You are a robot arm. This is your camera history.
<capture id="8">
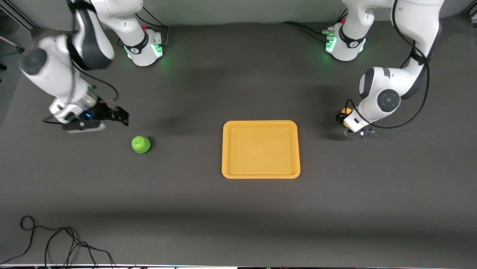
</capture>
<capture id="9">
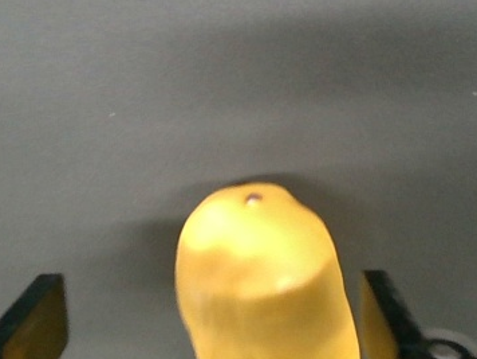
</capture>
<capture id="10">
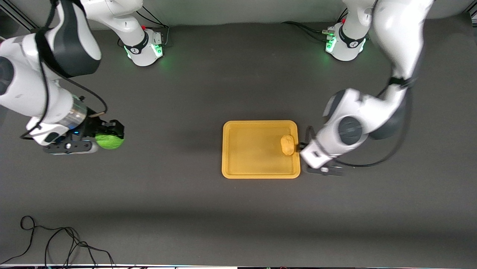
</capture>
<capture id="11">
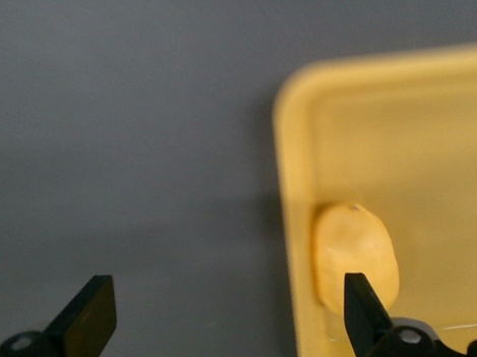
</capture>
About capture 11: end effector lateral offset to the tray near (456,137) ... Right by 16.5 cm.
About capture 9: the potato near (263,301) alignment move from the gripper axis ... Right by 1.5 cm, up by 0.6 cm.
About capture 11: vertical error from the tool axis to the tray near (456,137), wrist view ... Up by 6.0 cm.
